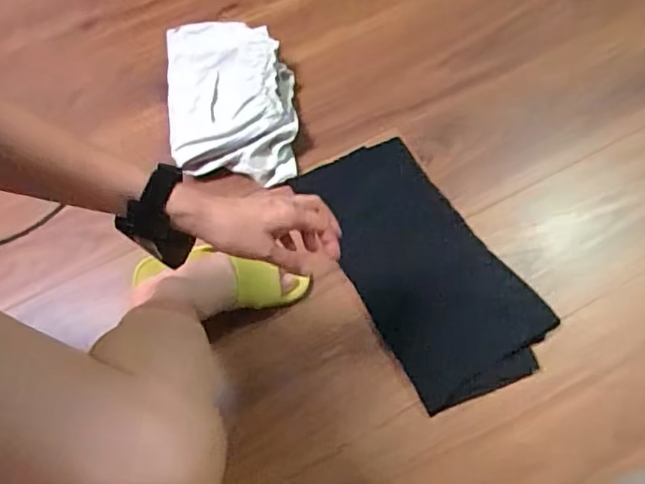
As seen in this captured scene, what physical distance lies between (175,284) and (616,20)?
918 millimetres

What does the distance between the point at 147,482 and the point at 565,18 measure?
1044mm

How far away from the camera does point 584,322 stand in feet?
2.65

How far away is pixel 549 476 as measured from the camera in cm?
72.1

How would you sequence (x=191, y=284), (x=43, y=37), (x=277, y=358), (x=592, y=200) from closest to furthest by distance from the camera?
(x=191, y=284) → (x=277, y=358) → (x=592, y=200) → (x=43, y=37)

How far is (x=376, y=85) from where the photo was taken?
38.93 inches

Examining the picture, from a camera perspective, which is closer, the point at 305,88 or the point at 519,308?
the point at 519,308

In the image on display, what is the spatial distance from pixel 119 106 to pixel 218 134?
0.672ft

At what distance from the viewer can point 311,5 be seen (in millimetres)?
1106

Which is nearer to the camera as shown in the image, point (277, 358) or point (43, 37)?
point (277, 358)

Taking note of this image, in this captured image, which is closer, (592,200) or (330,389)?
(330,389)

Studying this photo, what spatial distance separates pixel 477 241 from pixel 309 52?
1.487 feet

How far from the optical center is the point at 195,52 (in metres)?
0.94

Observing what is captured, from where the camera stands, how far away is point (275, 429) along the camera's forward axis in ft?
2.47

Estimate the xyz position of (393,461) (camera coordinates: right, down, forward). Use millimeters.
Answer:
(91, 282, 740)

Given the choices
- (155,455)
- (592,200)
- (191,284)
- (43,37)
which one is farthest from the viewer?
(43,37)

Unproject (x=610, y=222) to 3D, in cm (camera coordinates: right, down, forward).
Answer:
(44.1, -2.9, 88.0)

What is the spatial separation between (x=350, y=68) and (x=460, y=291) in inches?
17.35

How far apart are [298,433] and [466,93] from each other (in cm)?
60.8

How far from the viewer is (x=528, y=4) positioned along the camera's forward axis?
1.04 metres

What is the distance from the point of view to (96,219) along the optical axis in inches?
33.24

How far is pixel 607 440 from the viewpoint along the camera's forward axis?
742 mm

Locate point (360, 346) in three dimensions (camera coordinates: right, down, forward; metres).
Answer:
(0.053, 0.145, 0.805)
